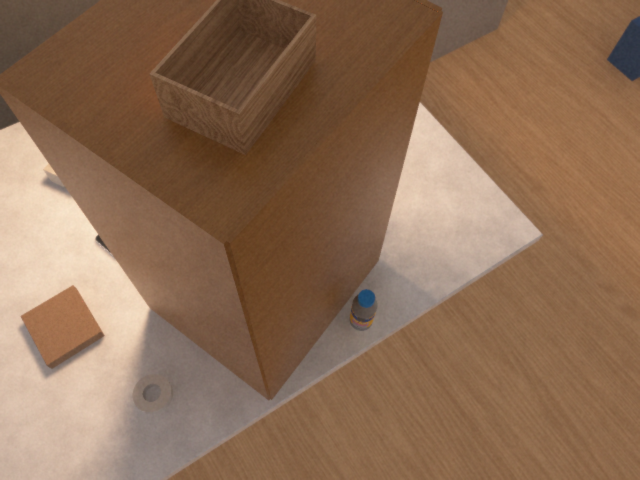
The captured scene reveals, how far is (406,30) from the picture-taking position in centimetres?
59.2

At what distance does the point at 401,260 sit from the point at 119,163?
744 mm

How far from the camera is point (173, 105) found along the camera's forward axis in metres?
0.506

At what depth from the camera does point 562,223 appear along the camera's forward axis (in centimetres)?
198.0

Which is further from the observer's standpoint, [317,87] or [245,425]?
[245,425]

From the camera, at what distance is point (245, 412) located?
1.012 m

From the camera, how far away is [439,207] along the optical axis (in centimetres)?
121.7

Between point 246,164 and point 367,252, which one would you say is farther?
point 367,252

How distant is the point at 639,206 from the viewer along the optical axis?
2.018 m

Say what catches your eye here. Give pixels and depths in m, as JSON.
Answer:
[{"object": "box", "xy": [62, 326], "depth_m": 1.053}, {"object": "bottle", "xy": [363, 310], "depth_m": 1.005}]

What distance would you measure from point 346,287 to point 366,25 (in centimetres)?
52.9

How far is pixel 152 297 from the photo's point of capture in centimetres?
96.6

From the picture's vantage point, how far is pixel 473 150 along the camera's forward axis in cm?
211.8

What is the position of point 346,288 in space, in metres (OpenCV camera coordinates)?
(0.048, 0.088, 1.027)

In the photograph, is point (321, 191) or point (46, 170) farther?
point (46, 170)

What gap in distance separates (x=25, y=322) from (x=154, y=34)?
0.707 meters

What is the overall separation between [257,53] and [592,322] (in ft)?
5.317

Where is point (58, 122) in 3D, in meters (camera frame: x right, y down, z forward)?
(-0.243, -0.109, 0.527)
